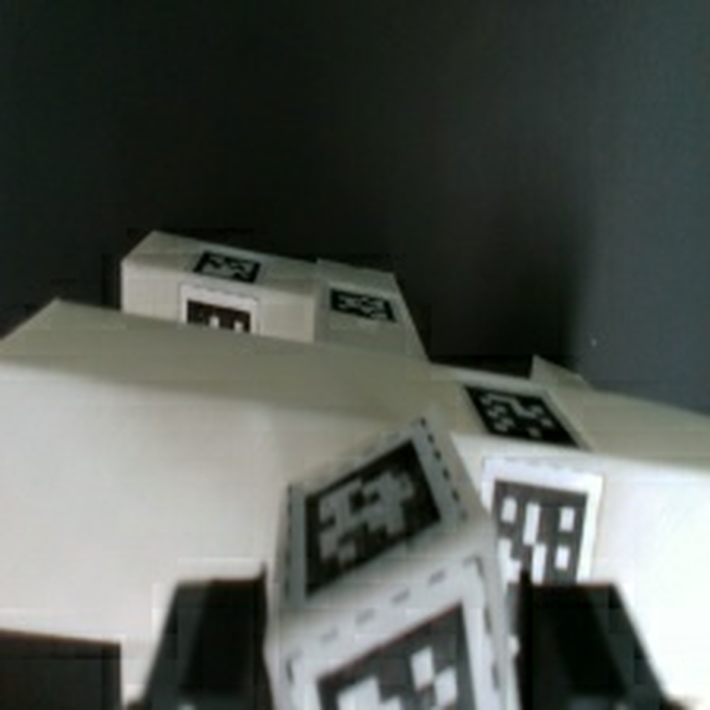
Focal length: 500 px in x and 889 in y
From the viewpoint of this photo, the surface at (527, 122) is 192 mm away.
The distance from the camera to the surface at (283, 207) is 190 mm.
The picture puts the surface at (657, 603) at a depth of 106 mm.
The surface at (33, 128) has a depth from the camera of 180 mm.
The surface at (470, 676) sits 66 mm from the camera.
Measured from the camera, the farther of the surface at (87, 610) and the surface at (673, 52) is the surface at (673, 52).
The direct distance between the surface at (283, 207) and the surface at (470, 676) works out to 142 mm.
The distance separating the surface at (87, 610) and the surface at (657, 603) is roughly 116 mm.
